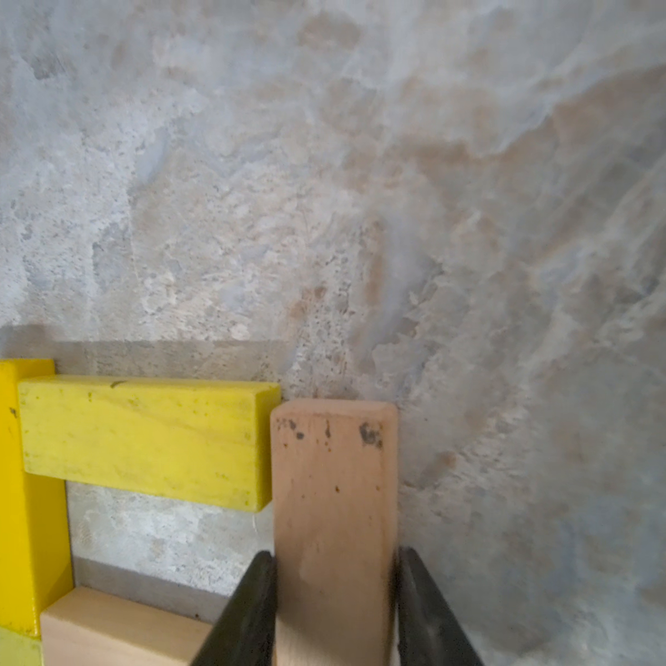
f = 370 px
the yellow block at (171,438) sideways distance from gripper (centimeters; count right as positive)	-4.4
wrist-cam gripper alignment to the yellow bar at (9,646) (centimeters; positive means right and down)	(-12.1, 6.6)
fingers to the yellow bar at (9,646) forward along the approach axis (centimeters)	1.5
Wrist image vertical direction from the gripper's centerline for the yellow block at (171,438)	up
fingers to the yellow block at (171,438) forward along the approach axis (centimeters)	1.9
